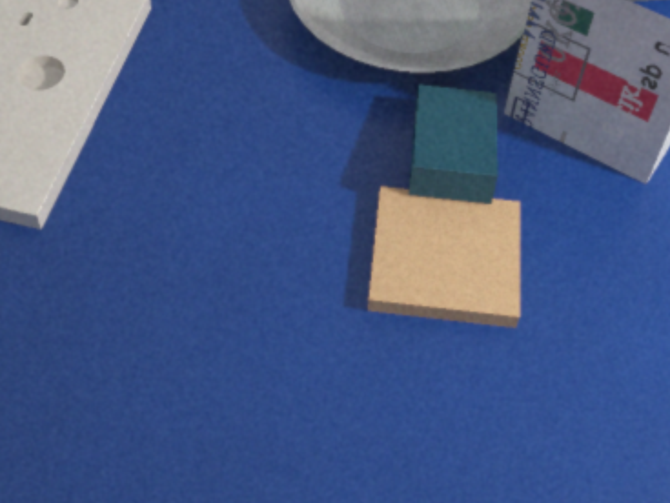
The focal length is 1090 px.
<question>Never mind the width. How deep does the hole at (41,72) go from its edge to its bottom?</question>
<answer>1.0 cm</answer>
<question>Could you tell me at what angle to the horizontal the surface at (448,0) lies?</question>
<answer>0°</answer>
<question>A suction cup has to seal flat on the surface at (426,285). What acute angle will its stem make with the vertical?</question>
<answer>0°</answer>
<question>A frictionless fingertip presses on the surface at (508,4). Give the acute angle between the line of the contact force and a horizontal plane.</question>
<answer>54°</answer>
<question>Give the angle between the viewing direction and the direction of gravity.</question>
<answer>34°</answer>
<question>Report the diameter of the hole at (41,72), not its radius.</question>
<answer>2.8 cm</answer>
